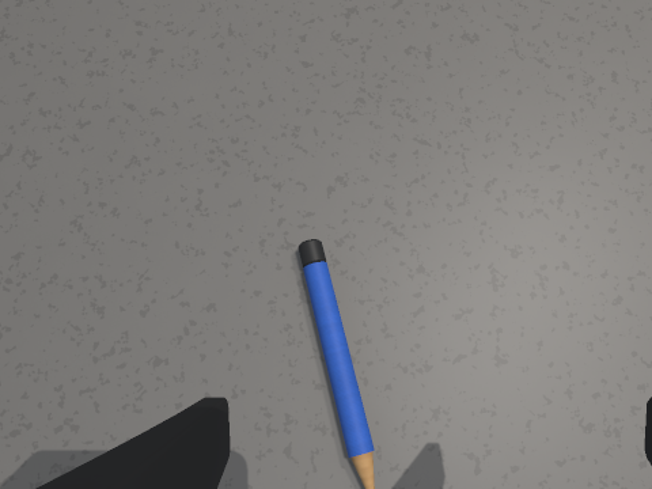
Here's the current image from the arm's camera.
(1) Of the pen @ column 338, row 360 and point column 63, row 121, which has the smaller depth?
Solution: pen @ column 338, row 360
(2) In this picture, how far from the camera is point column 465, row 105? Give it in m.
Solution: 0.259
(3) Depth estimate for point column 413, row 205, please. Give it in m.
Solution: 0.246
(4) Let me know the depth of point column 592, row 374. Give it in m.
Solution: 0.223
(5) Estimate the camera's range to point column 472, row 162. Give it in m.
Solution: 0.251
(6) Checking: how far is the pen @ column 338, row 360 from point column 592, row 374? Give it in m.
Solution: 0.099
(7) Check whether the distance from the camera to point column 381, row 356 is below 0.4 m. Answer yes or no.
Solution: Yes.
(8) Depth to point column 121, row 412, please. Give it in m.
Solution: 0.225
